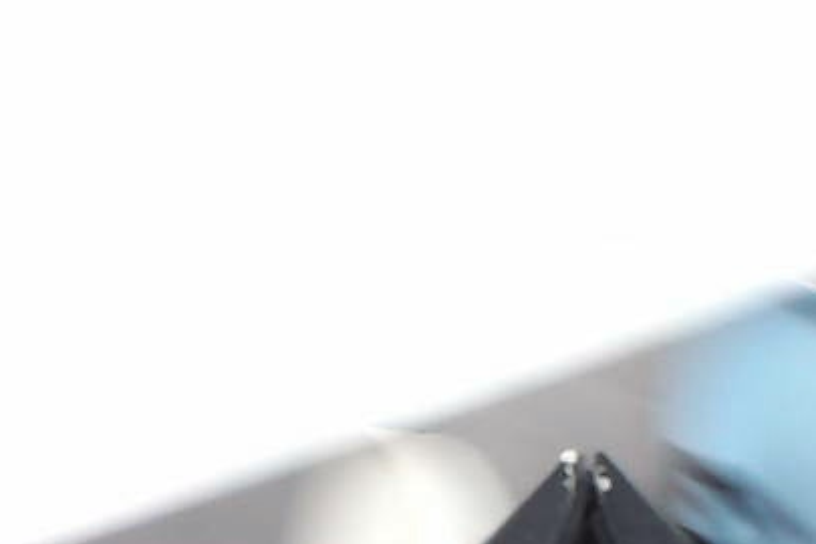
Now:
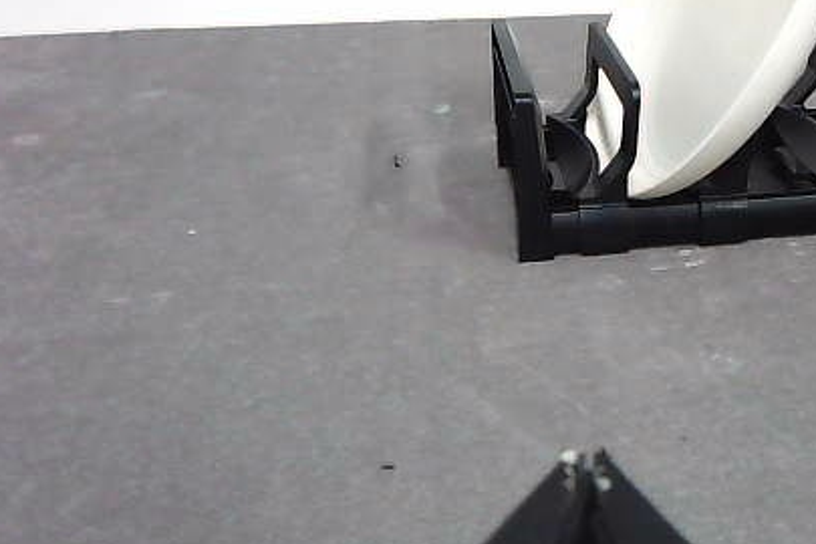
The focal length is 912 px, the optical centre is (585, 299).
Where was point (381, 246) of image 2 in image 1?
out of view
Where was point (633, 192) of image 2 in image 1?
out of view
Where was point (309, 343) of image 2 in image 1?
out of view
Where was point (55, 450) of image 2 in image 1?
out of view
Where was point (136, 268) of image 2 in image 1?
out of view
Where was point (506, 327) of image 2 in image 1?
out of view
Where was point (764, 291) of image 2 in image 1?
out of view
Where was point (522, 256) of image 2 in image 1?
out of view
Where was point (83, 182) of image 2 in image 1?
out of view
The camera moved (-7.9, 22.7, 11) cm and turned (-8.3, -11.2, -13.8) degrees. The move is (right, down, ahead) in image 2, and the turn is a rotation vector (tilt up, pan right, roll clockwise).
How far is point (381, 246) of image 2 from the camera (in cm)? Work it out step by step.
Match in image 1: out of view, so can't triangulate
Depth by eye ≈ 42.9 cm
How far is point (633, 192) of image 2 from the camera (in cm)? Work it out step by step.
Match in image 1: out of view, so can't triangulate
Depth by eye ≈ 41.9 cm
